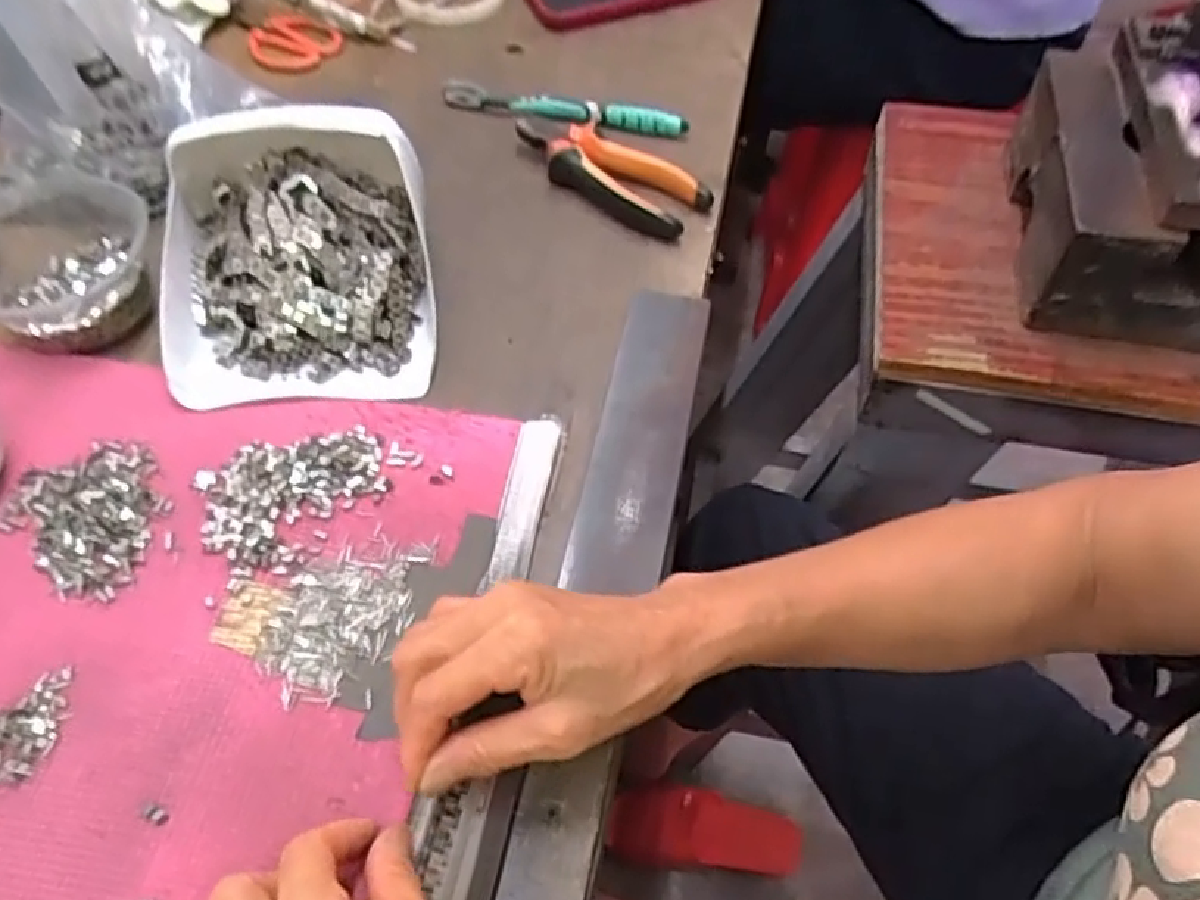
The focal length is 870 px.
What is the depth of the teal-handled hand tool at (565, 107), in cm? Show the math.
Edges: (443, 92), (688, 127)
Physical span across the line of sight ≈ 18.5 cm
Span in pixels = √((688 − 443)² + (127 − 92)²) = 247 px
Distance = focal length × physical span / span in pixels = 870 × 18.5 / 247 = 65.2 cm
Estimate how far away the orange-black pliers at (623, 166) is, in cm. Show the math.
Edges: (519, 119), (707, 213)
Physical span across the line of sight ≈ 14.6 cm
Span in pixels = √((707 − 519)² + (213 − 119)²) = 210 px
Distance = focal length × physical span / span in pixels = 870 × 14.6 / 210 = 60.5 cm
